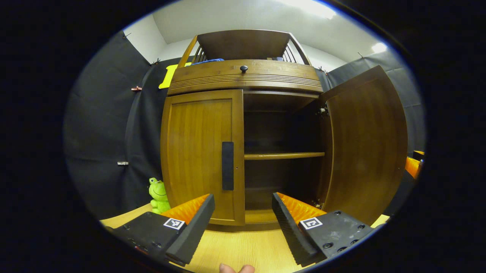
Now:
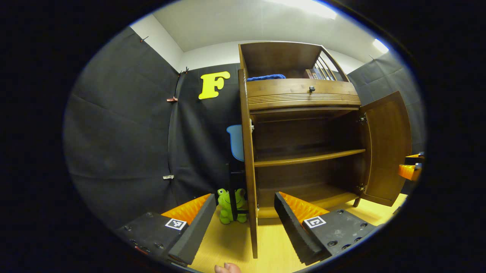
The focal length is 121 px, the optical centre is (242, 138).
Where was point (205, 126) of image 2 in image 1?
[158, 115]
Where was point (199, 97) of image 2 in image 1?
[159, 86]
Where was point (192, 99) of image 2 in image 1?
[153, 89]
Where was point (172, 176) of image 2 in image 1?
[126, 163]
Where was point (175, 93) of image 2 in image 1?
[141, 83]
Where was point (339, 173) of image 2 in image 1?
[295, 178]
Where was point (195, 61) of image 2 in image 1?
[170, 53]
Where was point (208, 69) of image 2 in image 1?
[176, 60]
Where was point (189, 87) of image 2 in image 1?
[154, 77]
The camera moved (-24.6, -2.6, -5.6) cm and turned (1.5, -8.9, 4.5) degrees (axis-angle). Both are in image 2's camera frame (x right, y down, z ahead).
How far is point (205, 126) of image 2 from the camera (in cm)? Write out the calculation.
In image 1: (158, 115)
Lens distortion: too large to triangulate
Depth by eye: about 92.1 cm
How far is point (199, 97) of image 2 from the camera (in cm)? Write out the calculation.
In image 1: (159, 86)
Lens distortion: too large to triangulate
Depth by eye: about 94.5 cm
